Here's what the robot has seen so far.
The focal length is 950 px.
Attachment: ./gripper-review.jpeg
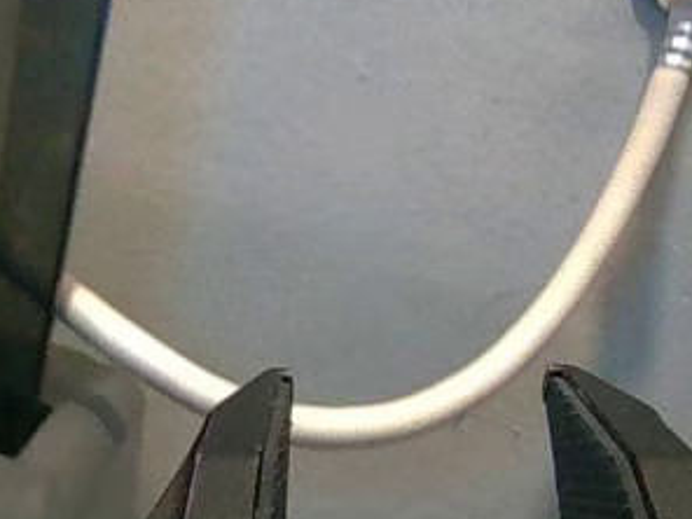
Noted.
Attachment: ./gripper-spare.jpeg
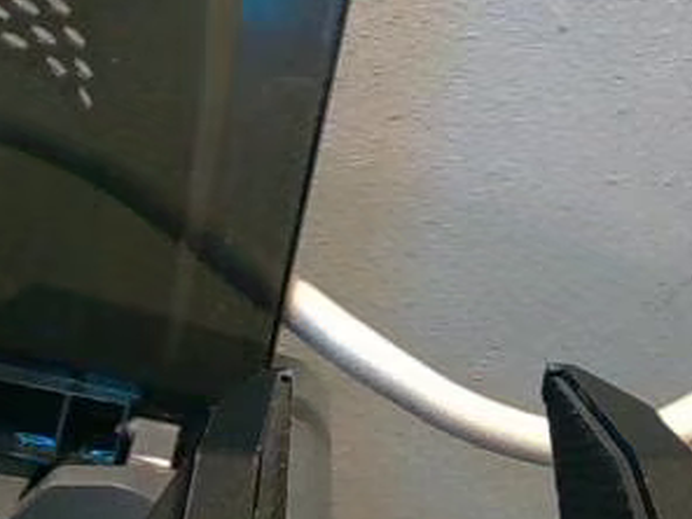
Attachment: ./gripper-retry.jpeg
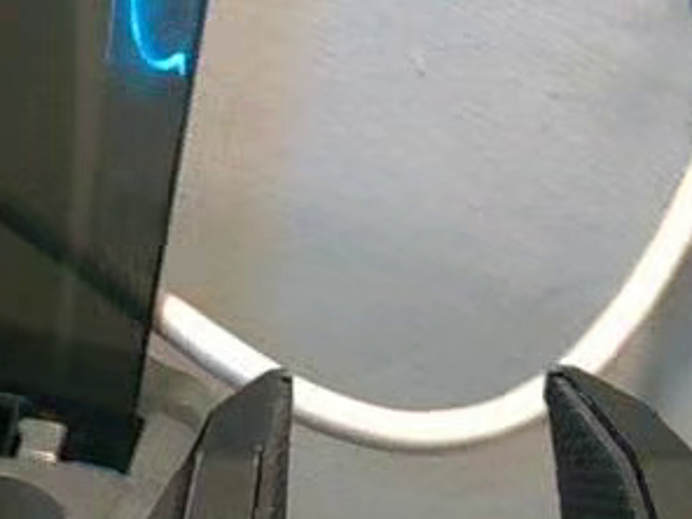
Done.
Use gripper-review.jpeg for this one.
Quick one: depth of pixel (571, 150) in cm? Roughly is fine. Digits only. 47
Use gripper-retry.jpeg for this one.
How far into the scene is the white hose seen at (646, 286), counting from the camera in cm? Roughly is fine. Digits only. 40
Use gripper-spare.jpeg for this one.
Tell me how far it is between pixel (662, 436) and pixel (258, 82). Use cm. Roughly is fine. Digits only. 20
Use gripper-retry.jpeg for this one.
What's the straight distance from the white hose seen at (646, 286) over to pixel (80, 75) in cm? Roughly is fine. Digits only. 24
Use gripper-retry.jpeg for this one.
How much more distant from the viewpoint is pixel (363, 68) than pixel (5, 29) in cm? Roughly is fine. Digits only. 15
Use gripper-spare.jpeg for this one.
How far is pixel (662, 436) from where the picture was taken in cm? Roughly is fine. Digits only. 9
